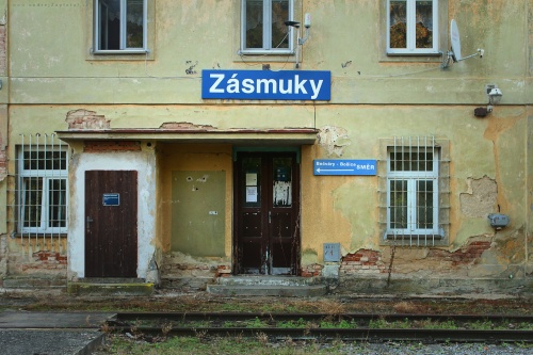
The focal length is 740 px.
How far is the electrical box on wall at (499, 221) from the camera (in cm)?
1291.4
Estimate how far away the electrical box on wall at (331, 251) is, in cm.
1308.6
